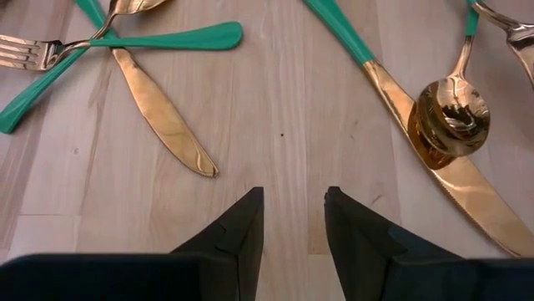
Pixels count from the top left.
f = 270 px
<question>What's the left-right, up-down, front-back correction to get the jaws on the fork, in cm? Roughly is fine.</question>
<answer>20 centimeters to the left, 5 centimeters up and 13 centimeters forward.</answer>
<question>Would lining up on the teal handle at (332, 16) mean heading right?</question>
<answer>Yes.</answer>
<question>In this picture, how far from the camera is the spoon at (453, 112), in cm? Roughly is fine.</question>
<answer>13 centimeters.</answer>
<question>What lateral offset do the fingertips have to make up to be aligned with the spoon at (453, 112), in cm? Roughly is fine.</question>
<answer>8 centimeters to the right.</answer>
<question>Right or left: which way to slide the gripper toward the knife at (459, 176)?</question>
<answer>Right.</answer>
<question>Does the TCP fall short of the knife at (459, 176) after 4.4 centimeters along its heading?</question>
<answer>No.</answer>
